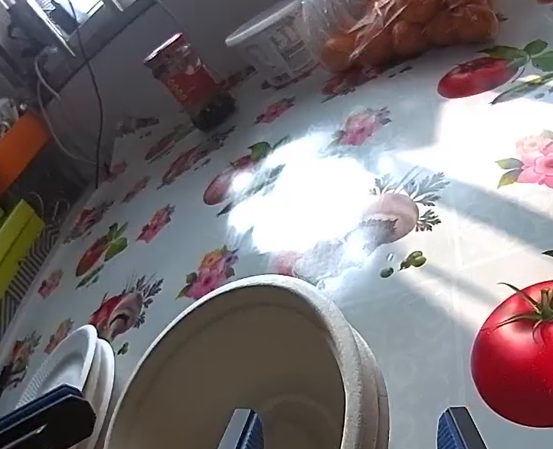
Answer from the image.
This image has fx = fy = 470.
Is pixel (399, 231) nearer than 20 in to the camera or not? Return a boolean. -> True
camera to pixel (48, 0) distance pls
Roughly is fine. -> 77 cm.
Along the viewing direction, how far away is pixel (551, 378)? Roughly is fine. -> 15 cm.
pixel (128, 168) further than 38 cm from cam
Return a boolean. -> True
